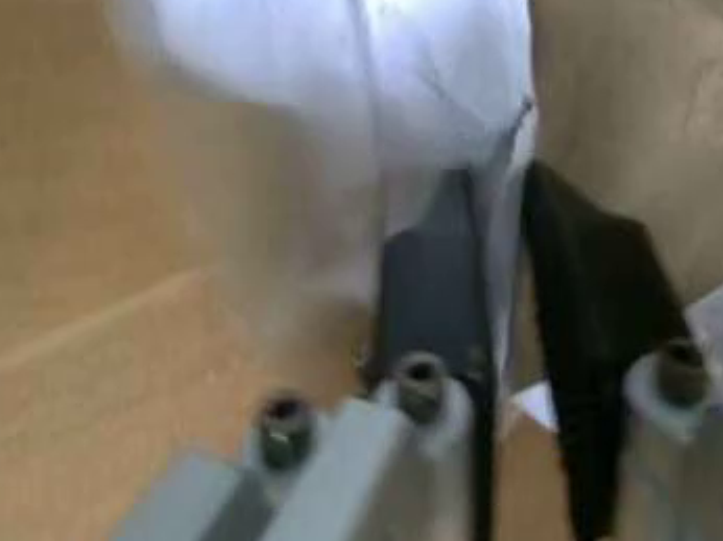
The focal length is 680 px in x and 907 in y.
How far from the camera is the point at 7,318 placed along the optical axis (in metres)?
0.17

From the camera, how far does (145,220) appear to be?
0.534 ft

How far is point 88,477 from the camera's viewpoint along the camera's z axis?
0.499ft

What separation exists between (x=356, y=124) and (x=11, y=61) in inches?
4.30

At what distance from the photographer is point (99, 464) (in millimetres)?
152

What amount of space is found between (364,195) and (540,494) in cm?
5.6

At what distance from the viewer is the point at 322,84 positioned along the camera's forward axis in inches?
4.89

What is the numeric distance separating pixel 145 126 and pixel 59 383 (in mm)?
48

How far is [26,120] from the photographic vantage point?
17.7 cm

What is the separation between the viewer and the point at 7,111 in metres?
0.18

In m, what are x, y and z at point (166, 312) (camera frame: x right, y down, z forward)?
(-0.043, 0.007, 0.156)

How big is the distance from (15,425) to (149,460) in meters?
0.03

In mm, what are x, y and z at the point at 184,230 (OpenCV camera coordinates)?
(-41, -7, 162)

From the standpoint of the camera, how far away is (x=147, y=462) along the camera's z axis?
0.491ft

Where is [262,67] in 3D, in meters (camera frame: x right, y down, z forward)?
(-0.018, -0.028, 0.126)

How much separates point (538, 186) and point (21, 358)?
0.392 feet

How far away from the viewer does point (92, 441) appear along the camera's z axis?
0.504 feet

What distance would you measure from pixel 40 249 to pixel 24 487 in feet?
0.13
